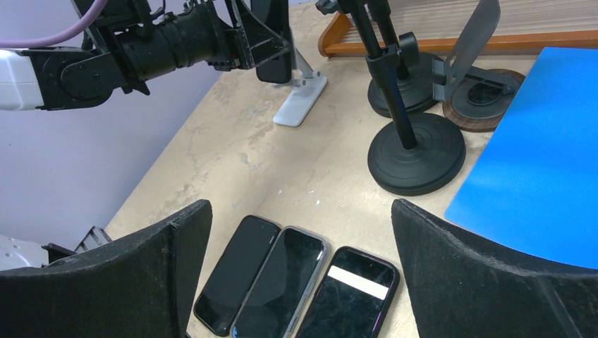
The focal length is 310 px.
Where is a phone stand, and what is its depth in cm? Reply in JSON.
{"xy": [308, 86], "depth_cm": 54.0}
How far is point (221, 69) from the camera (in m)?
0.39
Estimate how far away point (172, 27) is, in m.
0.32
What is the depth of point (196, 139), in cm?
66.8
